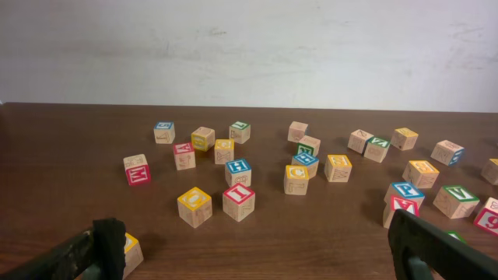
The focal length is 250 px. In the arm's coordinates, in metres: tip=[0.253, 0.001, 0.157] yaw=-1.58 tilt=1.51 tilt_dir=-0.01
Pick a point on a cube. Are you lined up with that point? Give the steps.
Cube: at (455, 201)
Where the gripper would land, going straight down: below the image
Error right in the image ~ 0.275 m
Error up in the image ~ 0.180 m
Image right, in the arm's axes = (cos(yaw), sin(yaw)) = (cos(-1.58), sin(-1.58)) = (-0.009, -1.000)
Image up, in the arm's axes = (-sin(yaw), cos(yaw)) = (1.000, -0.009)
Move = error right * image right + error up * image up = 0.275 * (-0.009, -1.000) + 0.180 * (1.000, -0.009) = (0.178, -0.277) m
Target = tip + move = (0.253, 0.001) + (0.178, -0.277) = (0.431, -0.276) m
Length of the move = sqrt(0.178**2 + (-0.277)**2) = 0.329 m
Lined up (within 0.02 m)? 0.329 >= 0.02, so no
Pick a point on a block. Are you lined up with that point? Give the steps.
Block: at (194, 201)
Where the gripper would land, going straight down: below the image
Error right in the image ~ -0.058 m
Error up in the image ~ 0.160 m
Image right, in the arm's axes = (cos(yaw), sin(yaw)) = (cos(-1.58), sin(-1.58)) = (-0.009, -1.000)
Image up, in the arm's axes = (-sin(yaw), cos(yaw)) = (1.000, -0.009)
Move = error right * image right + error up * image up = -0.058 * (-0.009, -1.000) + 0.160 * (1.000, -0.009) = (0.161, 0.057) m
Target = tip + move = (0.253, 0.001) + (0.161, 0.057) = (0.414, 0.058) m
Length of the move = sqrt(0.161**2 + 0.057**2) = 0.171 m
Lined up (within 0.02 m)? 0.171 >= 0.02, so no
